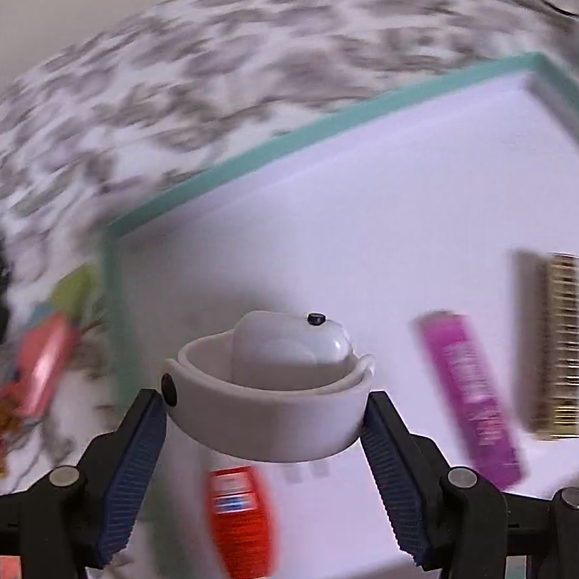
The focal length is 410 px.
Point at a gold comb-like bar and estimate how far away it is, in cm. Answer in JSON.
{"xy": [559, 341], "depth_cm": 13.3}
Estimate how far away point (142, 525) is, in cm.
18.2
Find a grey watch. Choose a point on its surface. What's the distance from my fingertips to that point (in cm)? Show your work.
Where the fingertips would meet: at (262, 402), depth ≈ 12.9 cm
Grey watch: at (271, 400), depth ≈ 9.1 cm
Forward = object depth − fingertip depth = 9.1 − 12.9 = -3.8 cm
Right of the fingertips ≈ 0.2 cm
Down from the fingertips ≈ -1.1 cm
Straight-line distance = √(forward² + right² + down²) = √((-3.8)² + 0.2² + (-1.1)²) = 4.0 cm
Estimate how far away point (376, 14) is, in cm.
25.6
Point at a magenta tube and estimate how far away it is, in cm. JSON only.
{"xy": [473, 387], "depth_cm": 14.7}
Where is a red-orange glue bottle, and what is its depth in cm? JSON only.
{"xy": [241, 513], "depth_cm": 15.1}
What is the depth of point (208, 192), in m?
0.22
